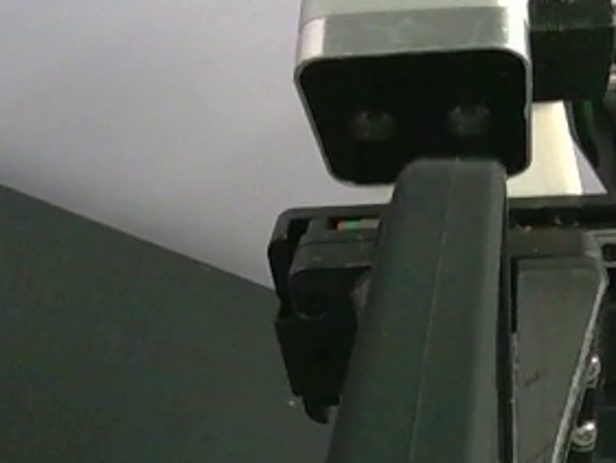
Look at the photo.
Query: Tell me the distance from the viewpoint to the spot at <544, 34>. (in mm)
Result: 149 millimeters
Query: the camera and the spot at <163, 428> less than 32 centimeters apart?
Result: no
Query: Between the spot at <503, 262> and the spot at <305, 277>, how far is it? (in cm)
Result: 11.3 centimeters
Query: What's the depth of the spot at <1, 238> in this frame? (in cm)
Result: 64.1 centimeters
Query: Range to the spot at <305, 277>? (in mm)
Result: 197 millimeters
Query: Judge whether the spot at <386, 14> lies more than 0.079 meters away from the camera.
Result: yes
